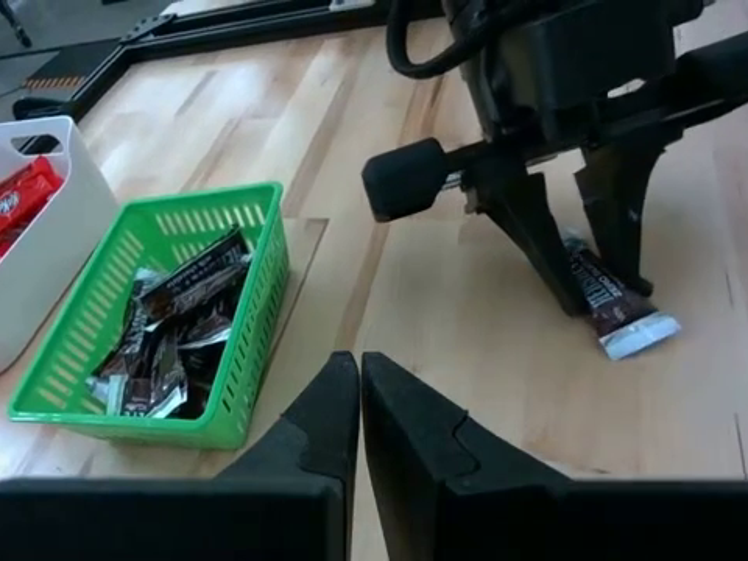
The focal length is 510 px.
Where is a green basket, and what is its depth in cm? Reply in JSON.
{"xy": [169, 226], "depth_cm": 32.8}
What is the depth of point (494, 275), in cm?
27.7
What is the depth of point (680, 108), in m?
0.216
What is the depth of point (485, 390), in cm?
23.7
